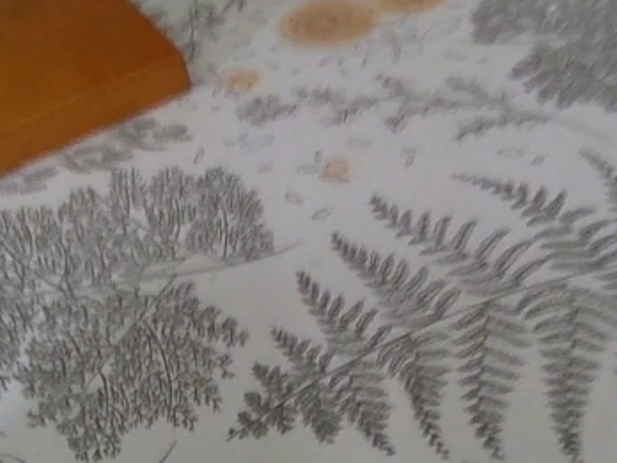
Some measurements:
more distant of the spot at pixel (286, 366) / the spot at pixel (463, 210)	The spot at pixel (463, 210).
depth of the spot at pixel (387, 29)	293 mm.
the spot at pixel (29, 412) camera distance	182 mm.
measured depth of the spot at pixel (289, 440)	170 mm.
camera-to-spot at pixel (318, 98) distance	264 mm.
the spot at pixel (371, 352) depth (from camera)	186 mm.
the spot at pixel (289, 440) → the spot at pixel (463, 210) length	92 mm.
